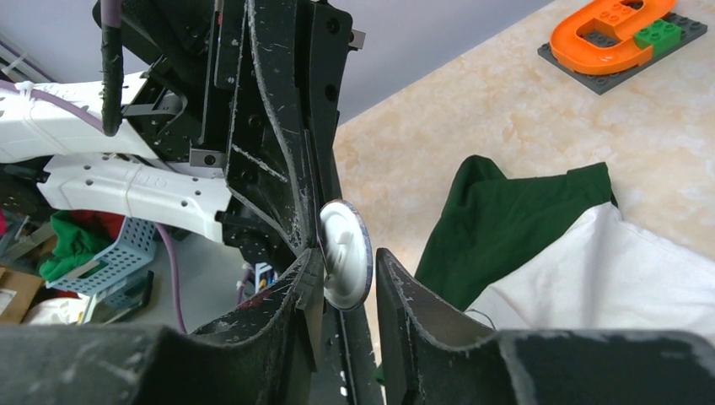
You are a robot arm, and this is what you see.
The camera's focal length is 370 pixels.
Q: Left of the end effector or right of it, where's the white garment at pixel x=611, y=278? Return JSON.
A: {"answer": "right"}
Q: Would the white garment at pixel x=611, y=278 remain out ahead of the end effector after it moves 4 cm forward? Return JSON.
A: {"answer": true}
